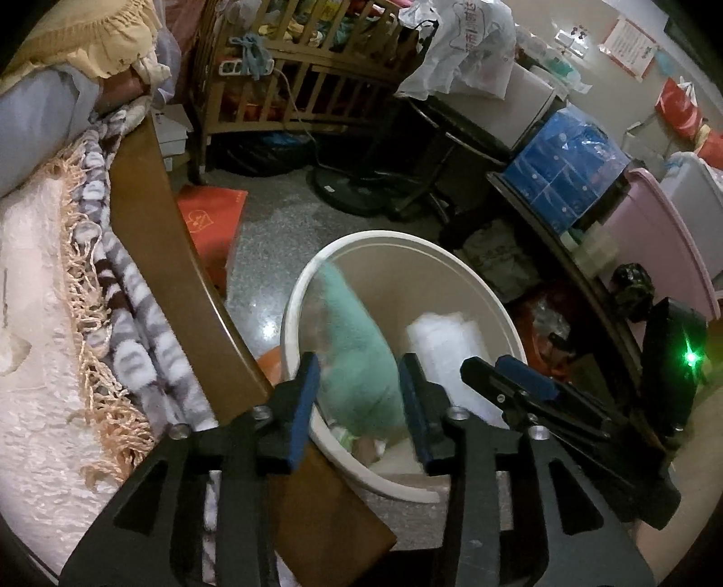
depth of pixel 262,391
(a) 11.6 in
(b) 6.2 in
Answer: b
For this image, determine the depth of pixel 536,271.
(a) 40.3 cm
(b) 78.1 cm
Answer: b
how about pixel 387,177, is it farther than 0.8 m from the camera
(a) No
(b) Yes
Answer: b
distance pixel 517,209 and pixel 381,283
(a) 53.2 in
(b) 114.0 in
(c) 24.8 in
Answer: c
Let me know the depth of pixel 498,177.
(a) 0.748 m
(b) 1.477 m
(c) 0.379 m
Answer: a
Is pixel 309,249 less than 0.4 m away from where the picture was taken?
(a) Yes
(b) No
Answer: b
